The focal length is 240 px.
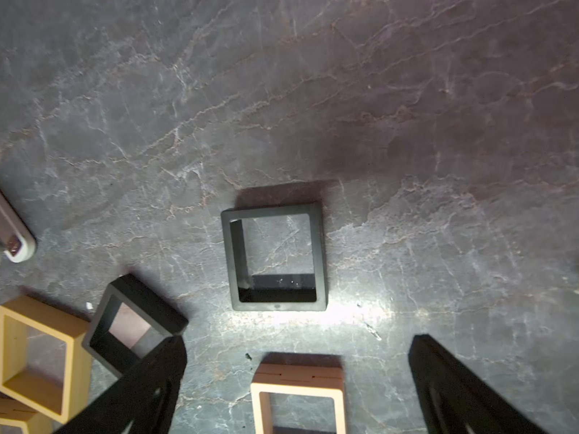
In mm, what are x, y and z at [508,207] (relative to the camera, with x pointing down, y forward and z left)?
(-6, 152, -140)

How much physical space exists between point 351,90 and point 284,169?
2.64 inches

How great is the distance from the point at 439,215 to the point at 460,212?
0.013 m

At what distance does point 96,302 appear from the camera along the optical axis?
23.6 centimetres

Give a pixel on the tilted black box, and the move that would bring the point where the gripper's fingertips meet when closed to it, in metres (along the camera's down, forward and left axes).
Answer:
(134, 326), offset (0.046, 0.134, 0.147)

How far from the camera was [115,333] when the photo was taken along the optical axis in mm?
236

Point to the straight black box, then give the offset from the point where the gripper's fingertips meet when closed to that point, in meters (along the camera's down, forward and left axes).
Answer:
(275, 255), offset (-0.021, 0.095, 0.013)

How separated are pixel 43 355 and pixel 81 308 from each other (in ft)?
0.261

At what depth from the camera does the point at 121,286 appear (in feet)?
0.682

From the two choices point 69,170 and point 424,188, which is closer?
point 424,188

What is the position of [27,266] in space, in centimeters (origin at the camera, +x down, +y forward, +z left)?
(4.6, 24.8, 26.3)

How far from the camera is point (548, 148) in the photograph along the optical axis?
143 millimetres

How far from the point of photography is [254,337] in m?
0.205

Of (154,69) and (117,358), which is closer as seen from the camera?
(154,69)

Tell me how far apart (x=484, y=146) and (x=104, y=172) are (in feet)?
0.954

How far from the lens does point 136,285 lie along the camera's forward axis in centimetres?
21.7

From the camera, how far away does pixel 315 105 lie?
168mm

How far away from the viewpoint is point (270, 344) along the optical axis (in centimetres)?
20.2

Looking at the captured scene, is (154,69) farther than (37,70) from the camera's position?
No
